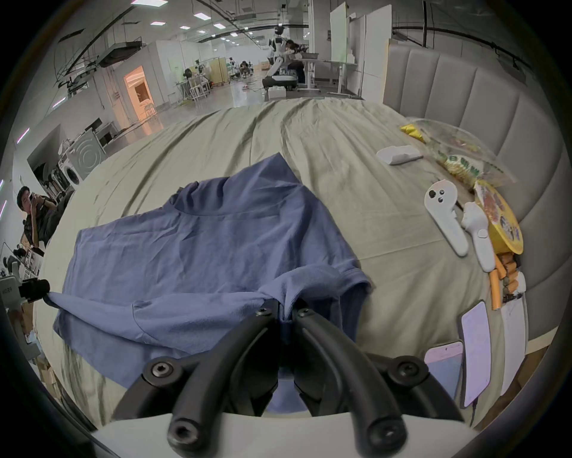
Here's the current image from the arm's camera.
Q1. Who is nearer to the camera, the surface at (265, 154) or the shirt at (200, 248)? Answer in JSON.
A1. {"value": "shirt at (200, 248)"}

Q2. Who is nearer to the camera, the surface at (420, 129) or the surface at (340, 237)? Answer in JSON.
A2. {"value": "surface at (340, 237)"}

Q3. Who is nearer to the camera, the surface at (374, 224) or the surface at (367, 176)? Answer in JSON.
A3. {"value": "surface at (374, 224)"}

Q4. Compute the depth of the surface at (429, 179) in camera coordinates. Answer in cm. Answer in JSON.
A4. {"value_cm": 22.2}

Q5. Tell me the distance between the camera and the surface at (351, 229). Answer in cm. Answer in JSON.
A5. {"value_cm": 19.6}

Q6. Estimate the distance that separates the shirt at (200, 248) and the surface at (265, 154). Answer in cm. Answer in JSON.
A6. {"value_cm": 18.2}

